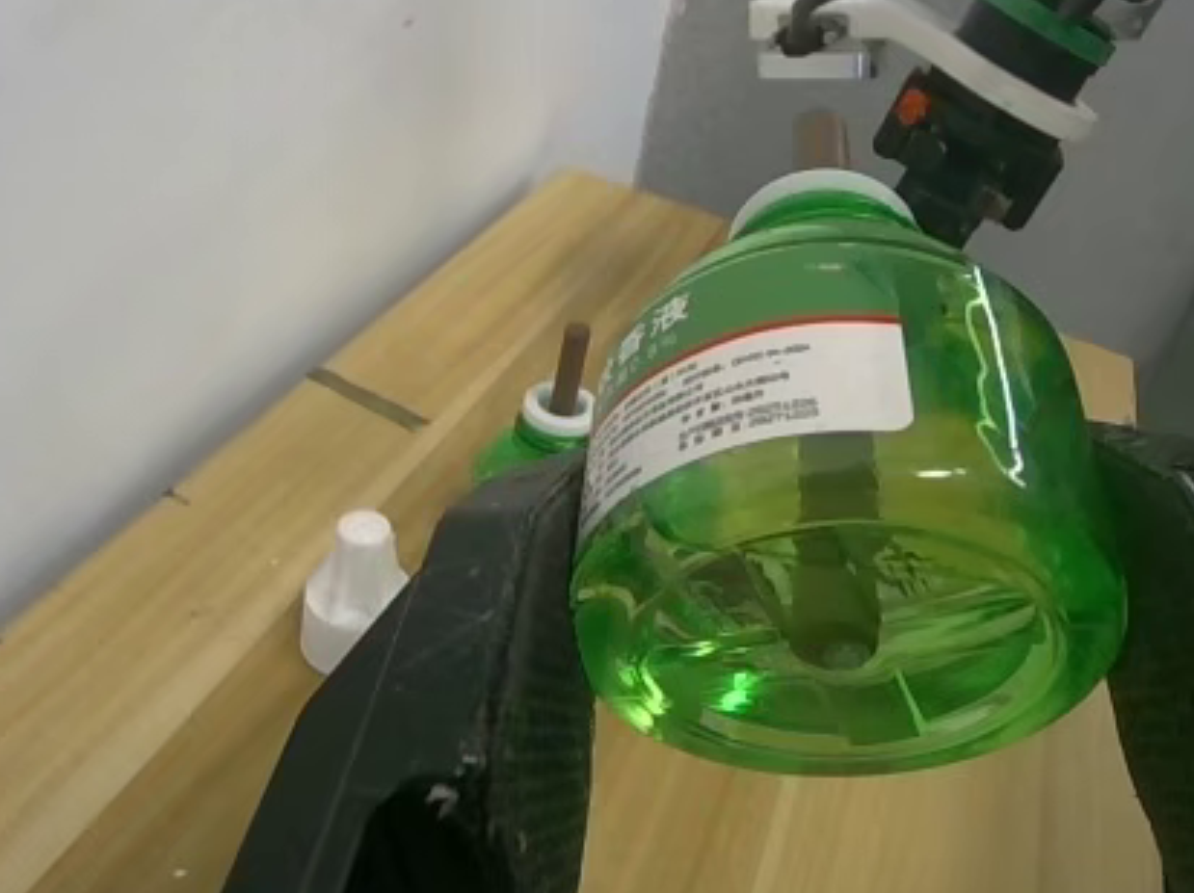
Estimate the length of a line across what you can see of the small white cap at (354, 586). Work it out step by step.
True size ≈ 4.0 cm
Edge pixels: (313, 665), (388, 522)
Size in pixels = √((388 − 313)² + (665 − 522)²) = 161 px
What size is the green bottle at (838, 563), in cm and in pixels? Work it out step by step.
True size ≈ 5.6 cm
Edge pixels: (755, 198), (886, 770)
Size in pixels = √((886 − 755)² + (770 − 198)²) = 587 px
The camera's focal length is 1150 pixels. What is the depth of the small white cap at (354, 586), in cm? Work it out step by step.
Depth = focal length × true size / size in pixels = 1150 × 4.0 / 161 = 28.6 cm
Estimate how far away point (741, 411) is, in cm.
8.1
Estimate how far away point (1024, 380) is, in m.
0.087
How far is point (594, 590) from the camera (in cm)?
8.4
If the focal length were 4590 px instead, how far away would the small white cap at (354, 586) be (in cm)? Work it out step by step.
Depth = focal length × true size / size in pixels = 4590 × 4.0 / 161 = 114.0 cm
